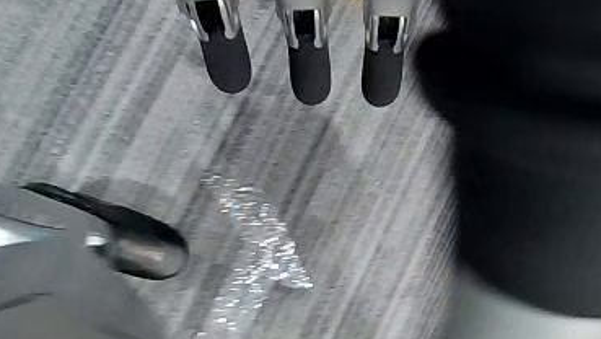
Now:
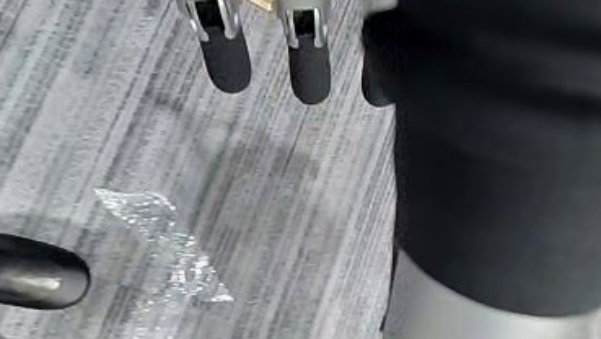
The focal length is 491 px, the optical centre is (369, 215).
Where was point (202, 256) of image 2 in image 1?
[288, 243]
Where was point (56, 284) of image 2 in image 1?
[159, 257]
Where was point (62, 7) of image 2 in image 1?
out of view
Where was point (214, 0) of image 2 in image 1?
on the gripper
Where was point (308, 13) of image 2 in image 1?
on the gripper
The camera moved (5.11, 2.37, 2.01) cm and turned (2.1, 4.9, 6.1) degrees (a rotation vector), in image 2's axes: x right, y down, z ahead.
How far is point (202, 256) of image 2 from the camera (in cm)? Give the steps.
Match in image 1: (288, 243)
Lens distortion: small
Without the rotation = (288, 243) rotated by (-2.1, -4.9, -6.1) degrees = (248, 273)
Shift in x = 248 − 202 = 46 px
Pixels from centre = 248 − 369 = -121 px
Depth = (focal length × move right − pixels from centre × move ahead) / shift = (491 × 5.11 − (-121) × 2.01) / 46 = (2509.01 − (-243.21)) / 46 = 2752.22 / 46 = 59.8 cm
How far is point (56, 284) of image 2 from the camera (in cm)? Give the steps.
Match in image 1: (159, 257)
Lens distortion: small
Without the rotation = (159, 257) rotated by (-2.1, -4.9, -6.1) degrees = (113, 303)
Shift in x = 113 − 56 = 57 px
Pixels from centre = 113 − 369 = -256 px
Depth = (focal length × move right − pixels from centre × move ahead) / shift = (491 × 5.11 − (-256) × 2.01) / 57 = (2509.01 − (-514.56)) / 57 = 3023.57 / 57 = 53.0 cm
